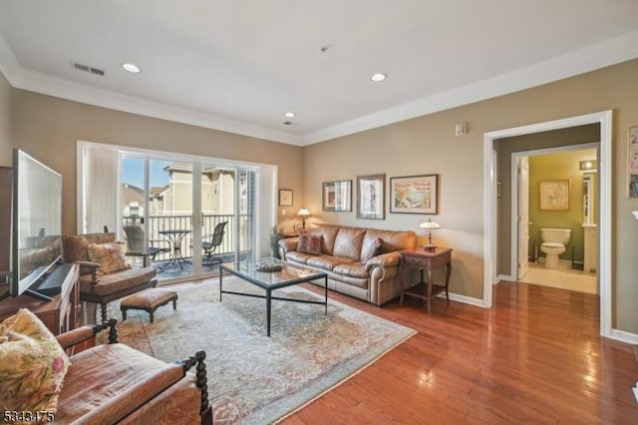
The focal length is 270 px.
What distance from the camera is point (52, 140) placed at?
3.50 meters

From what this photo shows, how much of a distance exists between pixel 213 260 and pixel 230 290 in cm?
199

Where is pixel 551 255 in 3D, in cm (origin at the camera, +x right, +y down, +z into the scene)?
(486, 91, 571)

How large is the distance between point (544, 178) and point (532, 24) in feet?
17.2

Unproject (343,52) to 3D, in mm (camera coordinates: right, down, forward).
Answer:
(251, -1643, 2807)

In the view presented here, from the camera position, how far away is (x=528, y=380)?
2.10 m

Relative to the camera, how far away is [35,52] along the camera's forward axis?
2.82 m

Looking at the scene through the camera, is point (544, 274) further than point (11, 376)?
Yes

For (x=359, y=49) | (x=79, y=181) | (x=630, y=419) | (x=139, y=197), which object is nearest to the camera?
(x=630, y=419)

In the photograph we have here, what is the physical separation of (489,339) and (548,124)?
96.4 inches

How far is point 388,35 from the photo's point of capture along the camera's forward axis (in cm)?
252

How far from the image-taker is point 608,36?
2.56 m

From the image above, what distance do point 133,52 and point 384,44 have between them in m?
2.55

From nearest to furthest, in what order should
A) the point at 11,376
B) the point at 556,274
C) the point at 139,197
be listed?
1. the point at 11,376
2. the point at 139,197
3. the point at 556,274

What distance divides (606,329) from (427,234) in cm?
206

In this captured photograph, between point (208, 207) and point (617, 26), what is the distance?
249 inches

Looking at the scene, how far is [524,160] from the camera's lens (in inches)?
209

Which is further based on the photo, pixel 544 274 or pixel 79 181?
pixel 544 274

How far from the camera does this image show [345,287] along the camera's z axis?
395cm

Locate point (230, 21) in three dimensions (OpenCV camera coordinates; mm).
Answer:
(-755, -1634, 2340)

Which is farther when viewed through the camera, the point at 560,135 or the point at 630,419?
the point at 560,135

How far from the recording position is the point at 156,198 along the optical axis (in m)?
4.62

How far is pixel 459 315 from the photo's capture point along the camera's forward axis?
334 centimetres
